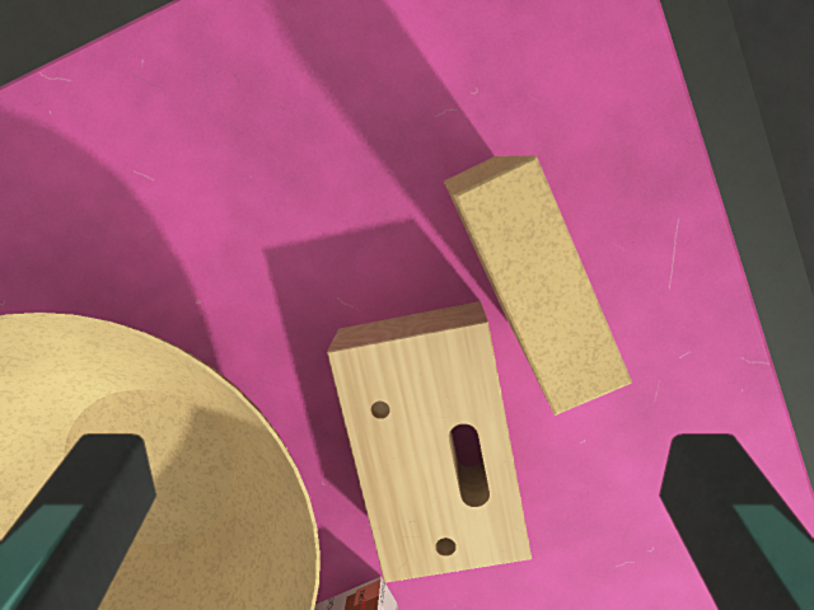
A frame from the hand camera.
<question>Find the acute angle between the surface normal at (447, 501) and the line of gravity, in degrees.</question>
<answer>0 deg.</answer>
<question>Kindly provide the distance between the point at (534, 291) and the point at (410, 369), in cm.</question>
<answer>9 cm.</answer>
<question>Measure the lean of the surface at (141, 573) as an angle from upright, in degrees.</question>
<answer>46 deg.</answer>
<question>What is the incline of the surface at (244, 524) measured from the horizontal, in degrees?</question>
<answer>44 deg.</answer>
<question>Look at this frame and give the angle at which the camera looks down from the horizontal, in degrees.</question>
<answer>76 deg.</answer>
